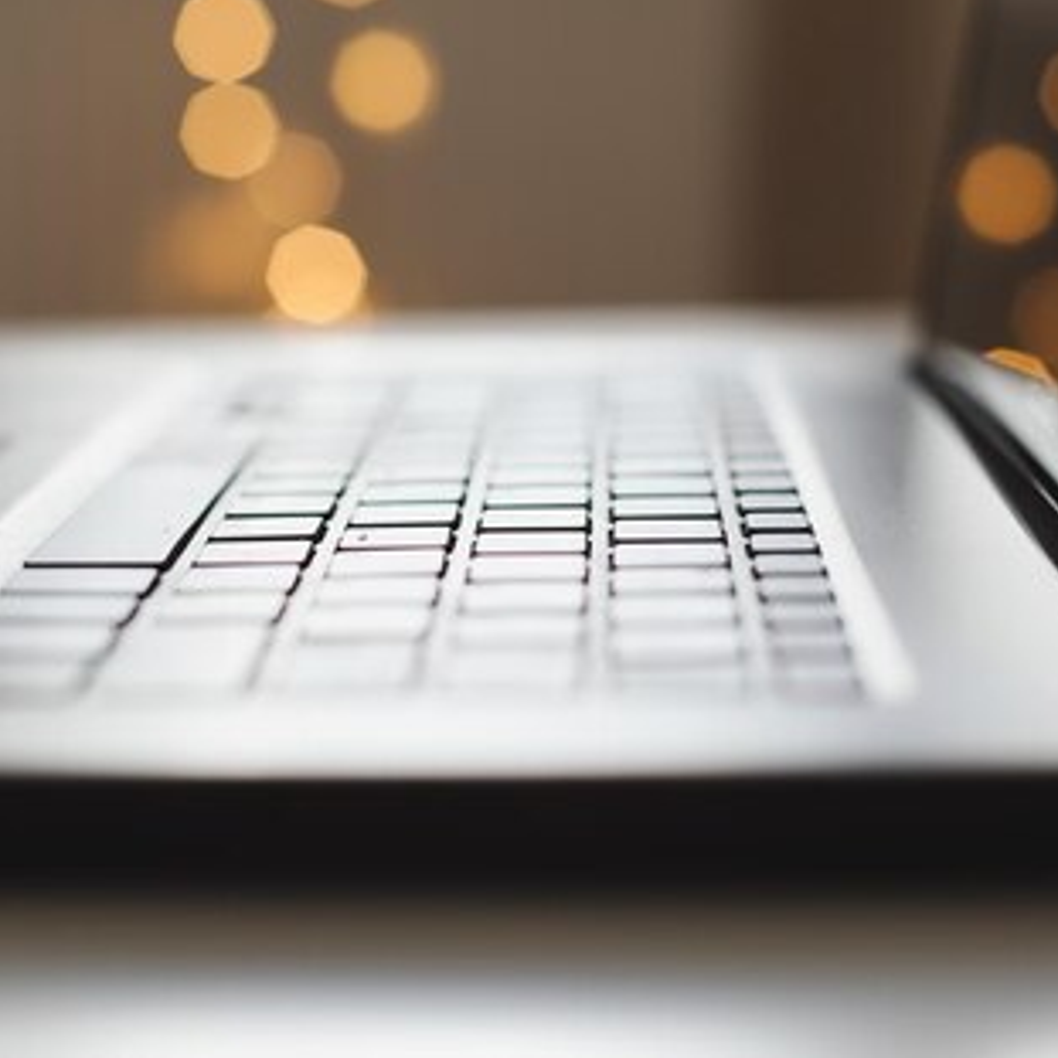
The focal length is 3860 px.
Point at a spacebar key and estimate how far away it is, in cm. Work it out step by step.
Position in the image: (141, 511)
Edge pixels: (28, 563), (236, 464)
Apparent size = √((236 - 28)² + (563 - 464)²) = 230 px
Actual size ≈ 2.9 cm
Depth = focal length · actual size / apparent size = 3860 · 2.9 / 230 = 48.7 cm
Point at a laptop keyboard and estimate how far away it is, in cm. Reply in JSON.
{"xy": [430, 556], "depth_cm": 45.5}
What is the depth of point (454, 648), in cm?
42.1
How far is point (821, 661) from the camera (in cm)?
41.4
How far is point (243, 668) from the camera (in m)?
0.413
